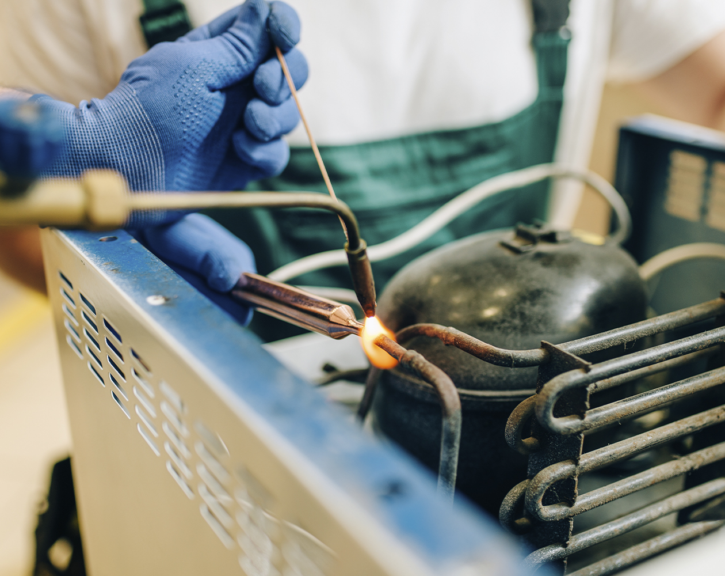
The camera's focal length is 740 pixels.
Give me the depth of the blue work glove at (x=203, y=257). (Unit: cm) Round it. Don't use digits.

Forty-four centimetres

